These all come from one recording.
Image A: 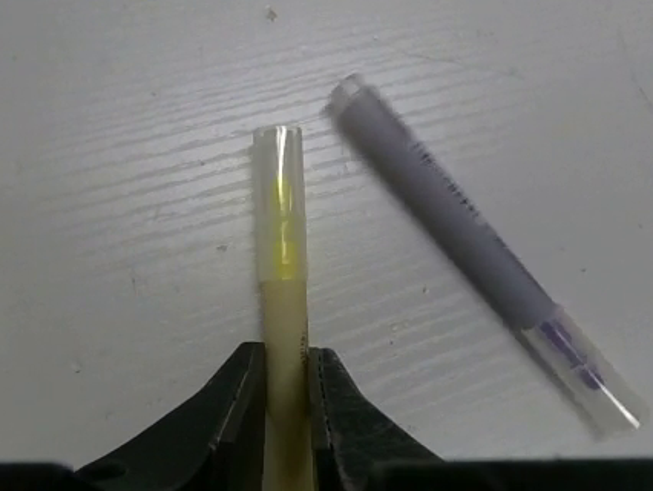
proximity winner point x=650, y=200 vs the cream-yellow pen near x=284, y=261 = The cream-yellow pen near x=284, y=261.
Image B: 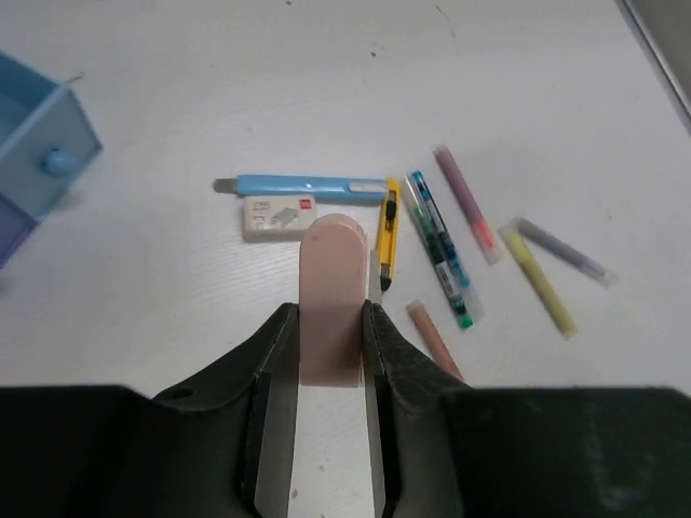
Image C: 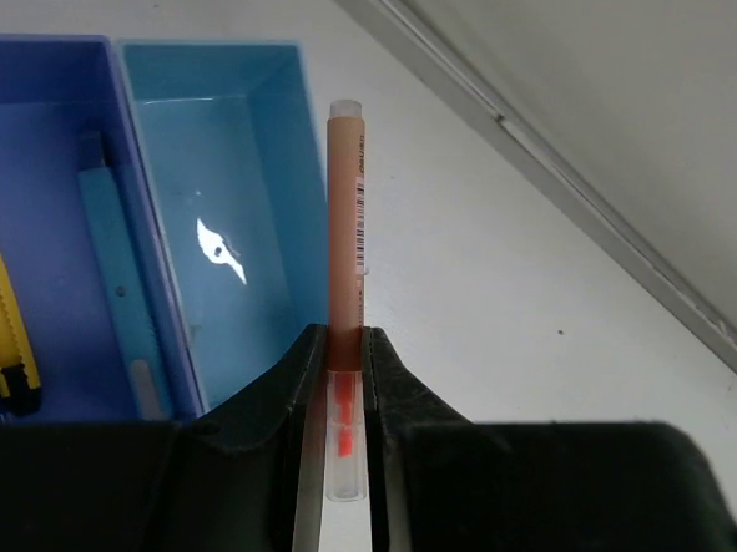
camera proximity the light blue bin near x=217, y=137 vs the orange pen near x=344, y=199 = The orange pen.
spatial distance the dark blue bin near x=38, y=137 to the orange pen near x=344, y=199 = 162 mm.
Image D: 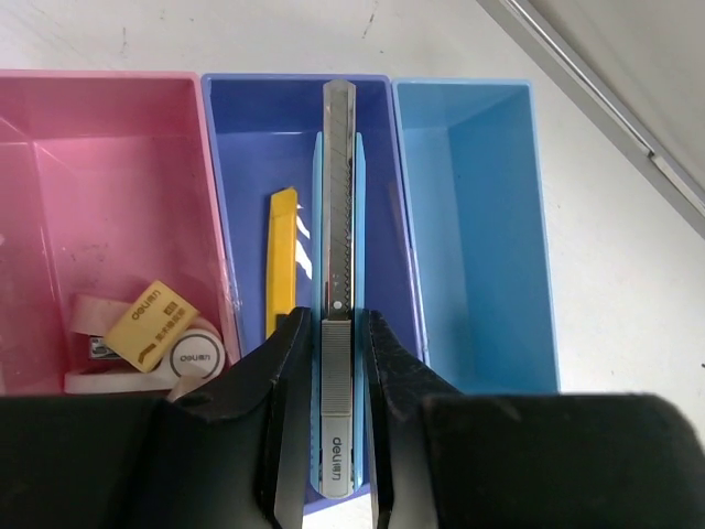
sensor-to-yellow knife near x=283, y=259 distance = 220 mm.
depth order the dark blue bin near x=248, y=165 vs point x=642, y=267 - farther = Point x=642, y=267.
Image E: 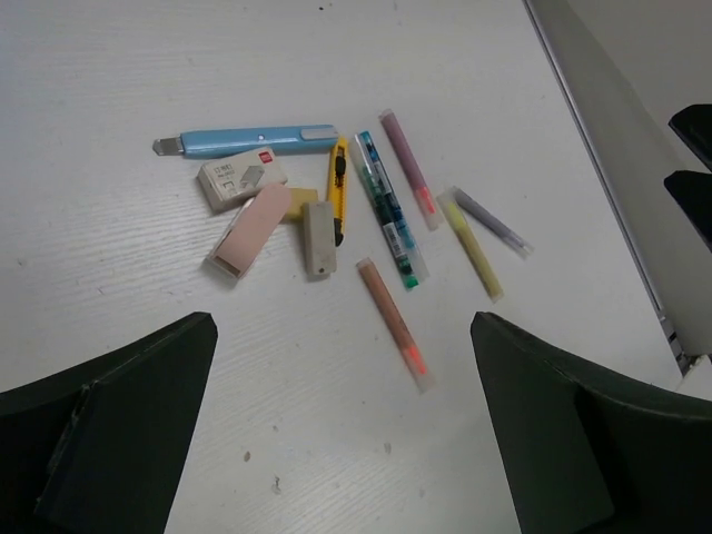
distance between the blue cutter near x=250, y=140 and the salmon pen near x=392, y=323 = 179 mm.
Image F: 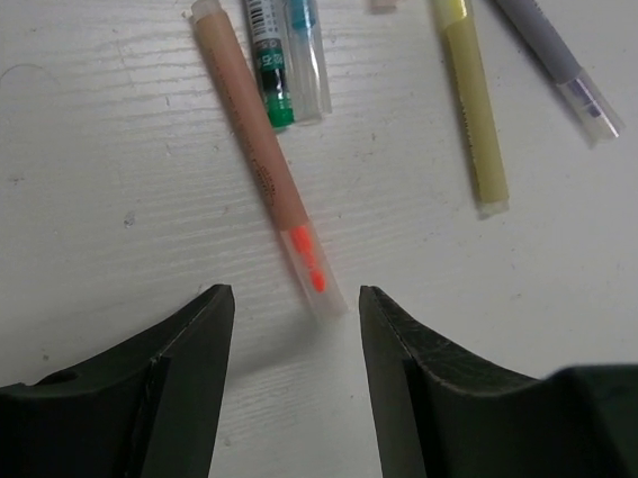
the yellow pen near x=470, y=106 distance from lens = 185 mm.
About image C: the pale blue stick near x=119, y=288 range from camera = 225 mm.
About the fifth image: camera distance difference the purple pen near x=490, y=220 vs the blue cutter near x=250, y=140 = 120 mm.
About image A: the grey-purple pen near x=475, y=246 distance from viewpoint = 160 mm.
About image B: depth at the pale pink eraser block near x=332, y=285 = 136 mm.
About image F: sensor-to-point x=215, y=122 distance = 154 mm.
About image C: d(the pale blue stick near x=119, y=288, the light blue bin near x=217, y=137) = 93 mm.
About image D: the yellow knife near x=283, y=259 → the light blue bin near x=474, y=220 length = 112 mm.
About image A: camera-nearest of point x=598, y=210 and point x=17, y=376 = Point x=17, y=376.
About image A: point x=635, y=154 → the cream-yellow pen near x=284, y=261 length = 109 mm.
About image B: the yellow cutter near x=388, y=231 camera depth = 362 mm.
